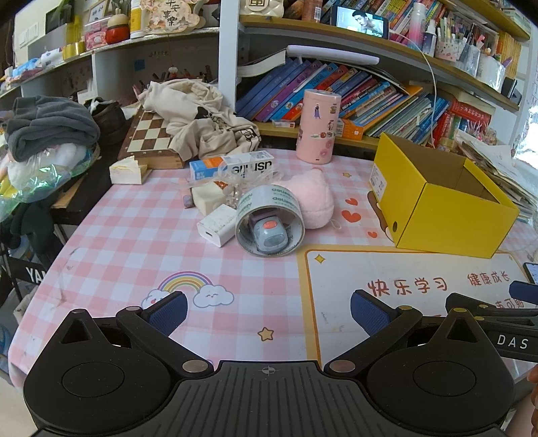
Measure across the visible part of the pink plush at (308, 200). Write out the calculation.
True size ~ 8.3 cm
Endpoints: (296, 174), (322, 227)
Apparent size = sqrt((322 - 296)**2 + (227 - 174)**2) = 59 px
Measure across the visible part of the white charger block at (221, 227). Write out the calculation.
True size ~ 4.6 cm
Endpoints: (210, 213), (231, 238)
Apparent size = sqrt((231 - 210)**2 + (238 - 213)**2) = 33 px
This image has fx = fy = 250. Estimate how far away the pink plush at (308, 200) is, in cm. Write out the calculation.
Distance = focal length * true size / apparent size = 250 * 8.3 / 59 = 35.2 cm
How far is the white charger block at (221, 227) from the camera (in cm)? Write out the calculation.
Distance = focal length * true size / apparent size = 250 * 4.6 / 33 = 34.8 cm
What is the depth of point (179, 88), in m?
0.480
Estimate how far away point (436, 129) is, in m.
0.624
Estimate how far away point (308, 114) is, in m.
0.491
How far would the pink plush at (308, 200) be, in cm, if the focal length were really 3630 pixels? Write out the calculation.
Distance = focal length * true size / apparent size = 3630 * 8.3 / 59 = 510.7 cm
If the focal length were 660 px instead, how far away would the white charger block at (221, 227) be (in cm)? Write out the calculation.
Distance = focal length * true size / apparent size = 660 * 4.6 / 33 = 92.0 cm
